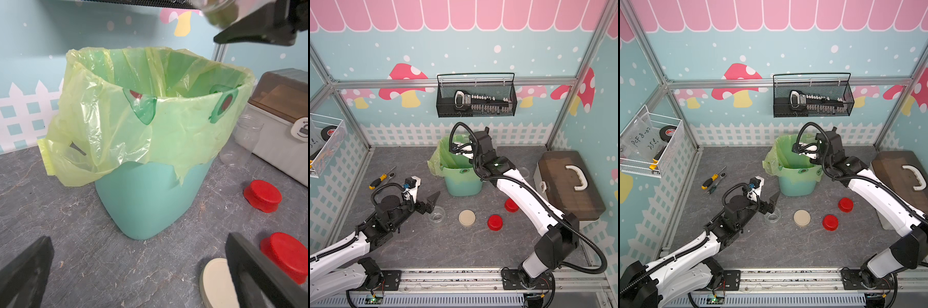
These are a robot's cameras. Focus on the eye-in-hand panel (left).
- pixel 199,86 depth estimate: 30.8 centimetres
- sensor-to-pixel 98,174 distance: 15.9 centimetres
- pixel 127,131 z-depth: 14.8 centimetres
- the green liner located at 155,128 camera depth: 14.9 centimetres
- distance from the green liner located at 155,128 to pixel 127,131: 2.5 centimetres
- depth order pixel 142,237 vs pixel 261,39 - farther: Pixel 142,237
